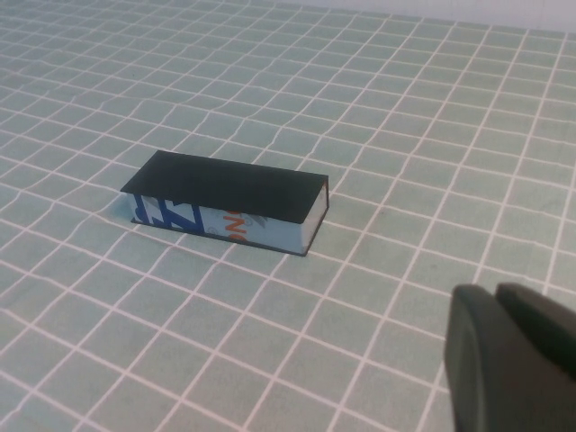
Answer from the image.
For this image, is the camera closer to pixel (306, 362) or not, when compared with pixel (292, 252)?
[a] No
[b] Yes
[b] Yes

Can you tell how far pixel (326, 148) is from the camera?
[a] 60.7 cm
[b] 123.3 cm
[a] 60.7 cm

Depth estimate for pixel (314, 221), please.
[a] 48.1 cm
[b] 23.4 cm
[a] 48.1 cm

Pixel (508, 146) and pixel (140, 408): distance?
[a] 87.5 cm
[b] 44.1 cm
[b] 44.1 cm

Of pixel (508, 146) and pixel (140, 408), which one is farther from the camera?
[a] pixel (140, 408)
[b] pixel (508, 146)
[b] pixel (508, 146)

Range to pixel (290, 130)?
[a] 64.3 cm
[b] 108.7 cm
[a] 64.3 cm

